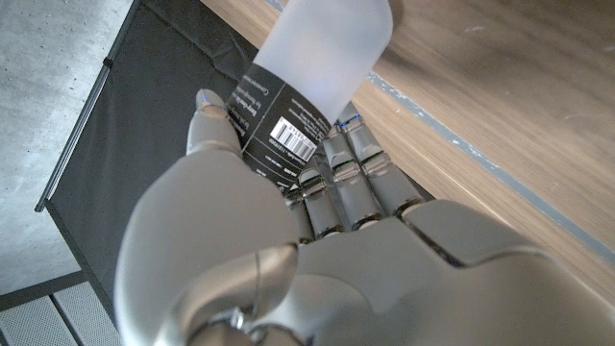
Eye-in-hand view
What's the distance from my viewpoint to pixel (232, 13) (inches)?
16.8 in

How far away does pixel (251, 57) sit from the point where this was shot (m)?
0.557 m

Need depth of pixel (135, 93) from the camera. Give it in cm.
69.6 cm

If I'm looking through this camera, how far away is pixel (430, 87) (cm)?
15.9 cm

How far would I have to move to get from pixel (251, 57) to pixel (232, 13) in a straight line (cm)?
13.2 cm

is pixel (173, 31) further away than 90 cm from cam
no

